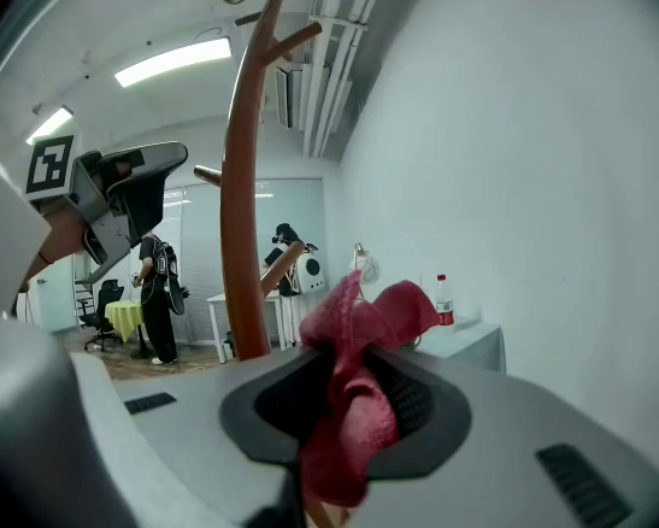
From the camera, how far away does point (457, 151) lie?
2.035 feet

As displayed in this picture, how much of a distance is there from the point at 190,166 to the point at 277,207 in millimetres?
1542

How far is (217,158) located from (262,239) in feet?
4.709

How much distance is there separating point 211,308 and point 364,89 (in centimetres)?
283.6

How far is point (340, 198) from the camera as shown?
2.674 metres

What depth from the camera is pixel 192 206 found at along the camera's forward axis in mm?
2297

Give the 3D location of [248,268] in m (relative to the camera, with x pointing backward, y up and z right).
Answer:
(-0.155, -0.004, -0.071)

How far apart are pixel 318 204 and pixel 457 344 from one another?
8.177 feet

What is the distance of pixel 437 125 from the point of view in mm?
690

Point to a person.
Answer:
(158, 300)

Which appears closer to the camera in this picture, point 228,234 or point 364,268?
point 228,234

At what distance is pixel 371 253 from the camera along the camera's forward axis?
1742mm

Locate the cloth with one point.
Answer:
(353, 403)

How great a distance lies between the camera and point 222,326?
2304 millimetres

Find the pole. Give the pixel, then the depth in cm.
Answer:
(245, 189), 15.4 cm

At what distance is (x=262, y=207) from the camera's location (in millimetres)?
2486

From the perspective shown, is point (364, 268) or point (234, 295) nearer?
point (234, 295)

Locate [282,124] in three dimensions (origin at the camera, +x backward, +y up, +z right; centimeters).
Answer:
(-201.7, 181.7, -65.8)

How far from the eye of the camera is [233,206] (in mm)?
149

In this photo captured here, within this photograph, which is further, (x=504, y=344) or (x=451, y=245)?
(x=451, y=245)
